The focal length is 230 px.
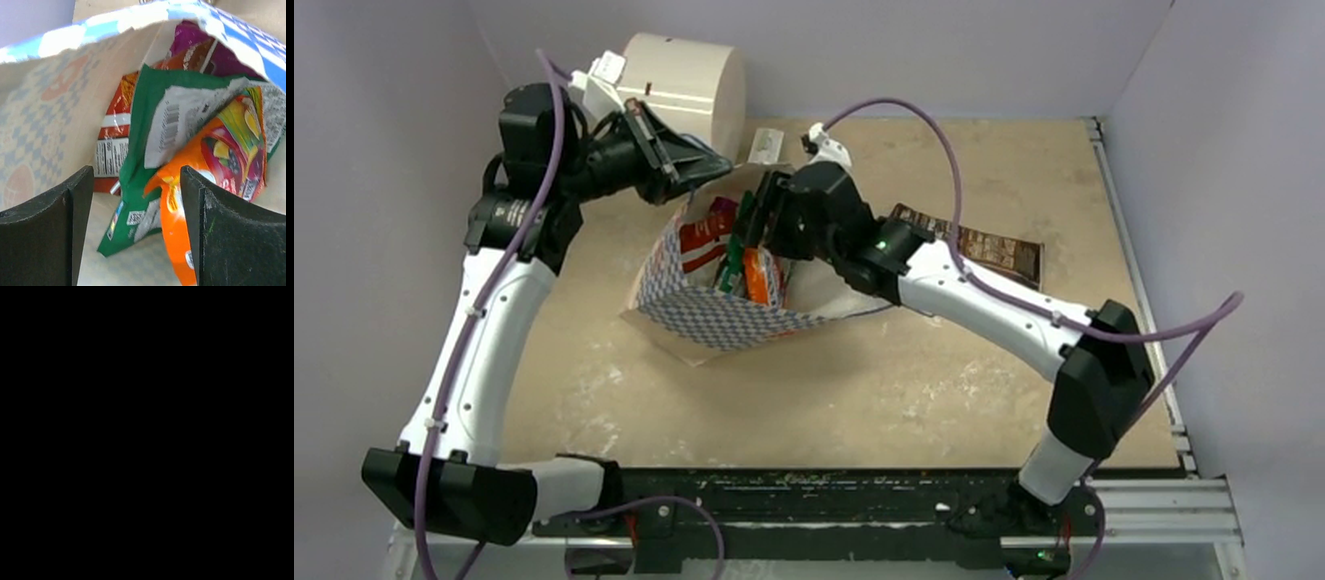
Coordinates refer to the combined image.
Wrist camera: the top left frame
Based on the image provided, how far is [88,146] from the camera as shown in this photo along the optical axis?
1.087 ft

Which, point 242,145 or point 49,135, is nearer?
point 242,145

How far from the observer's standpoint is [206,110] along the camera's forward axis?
0.653ft

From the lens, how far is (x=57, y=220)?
8.1 cm

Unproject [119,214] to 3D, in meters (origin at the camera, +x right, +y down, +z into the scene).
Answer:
(-0.020, 0.060, 0.196)

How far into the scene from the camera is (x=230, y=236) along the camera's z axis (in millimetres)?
67

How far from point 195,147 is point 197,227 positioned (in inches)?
3.68

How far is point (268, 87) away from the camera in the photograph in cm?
23.7

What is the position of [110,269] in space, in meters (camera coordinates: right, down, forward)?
(-0.028, 0.111, 0.201)

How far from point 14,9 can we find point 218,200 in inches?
24.00

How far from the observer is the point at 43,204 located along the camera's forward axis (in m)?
0.09

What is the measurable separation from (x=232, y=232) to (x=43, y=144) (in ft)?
0.72

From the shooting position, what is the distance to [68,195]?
0.317 feet

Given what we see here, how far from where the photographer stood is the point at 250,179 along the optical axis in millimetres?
214

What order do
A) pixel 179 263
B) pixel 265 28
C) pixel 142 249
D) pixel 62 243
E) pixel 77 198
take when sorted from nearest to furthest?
1. pixel 62 243
2. pixel 77 198
3. pixel 179 263
4. pixel 142 249
5. pixel 265 28

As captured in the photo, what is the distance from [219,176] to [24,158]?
0.18 m

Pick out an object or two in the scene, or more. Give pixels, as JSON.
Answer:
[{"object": "green packet", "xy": [147, 101]}]

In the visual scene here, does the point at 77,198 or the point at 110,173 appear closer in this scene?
the point at 77,198
